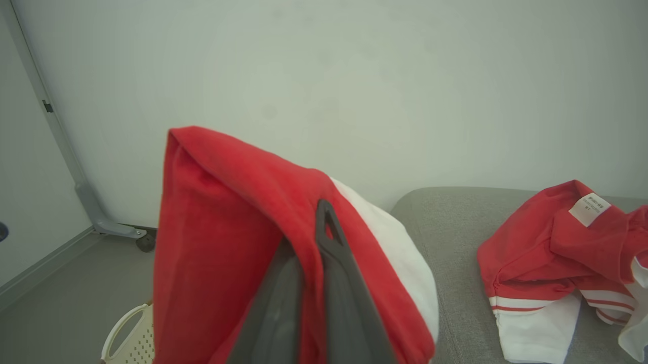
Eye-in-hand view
Question: Distance of pixel (477, 80) from camera < 99 cm? Yes or no?
Answer: Yes

Question: Pixel (257, 70) farther than pixel (516, 237) by? Use a full sentence.
Answer: The camera's distance to pixel (257, 70) is greater than its distance to pixel (516, 237) by 29.2 cm.

Question: Along the viewing direction, how far away is pixel (256, 30)? Use a full sentence.
Answer: The camera sees pixel (256, 30) at a depth of 53.2 cm.

Question: Where along the depth axis is pixel (586, 111), counting from the camera? Use a full sentence.
Answer: The photo places pixel (586, 111) at a depth of 48.7 cm.

